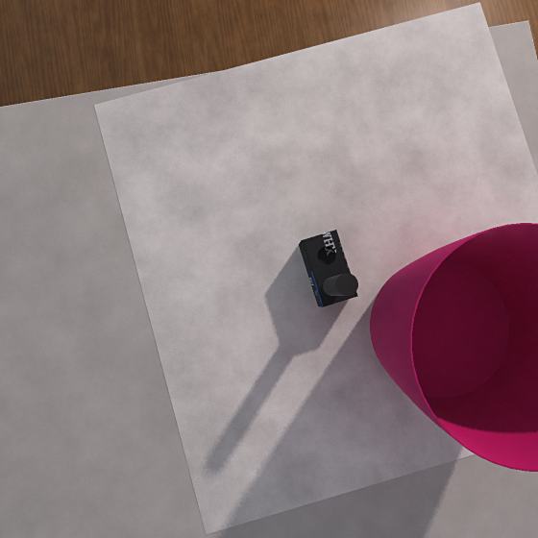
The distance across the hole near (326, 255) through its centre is 1.9 centimeters.
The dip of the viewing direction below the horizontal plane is 86 degrees.
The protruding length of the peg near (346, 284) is 7.0 centimeters.
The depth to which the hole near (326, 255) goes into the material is 0.7 centimeters.
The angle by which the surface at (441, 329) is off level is 0 degrees.
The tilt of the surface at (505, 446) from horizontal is 87 degrees.
